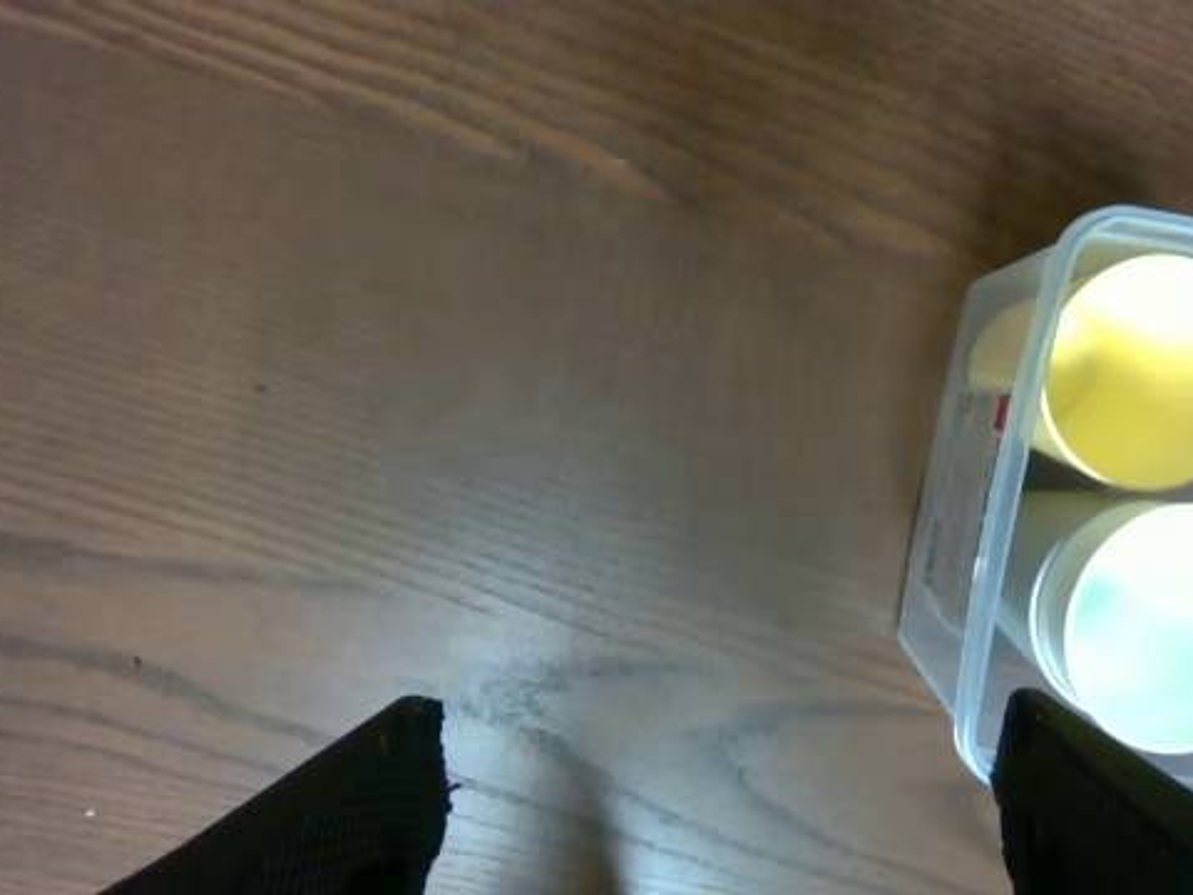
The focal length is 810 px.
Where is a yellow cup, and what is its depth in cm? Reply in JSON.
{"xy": [1159, 374], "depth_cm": 29.7}
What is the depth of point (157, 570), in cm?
31.9
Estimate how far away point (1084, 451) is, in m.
0.297
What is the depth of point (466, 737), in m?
0.337
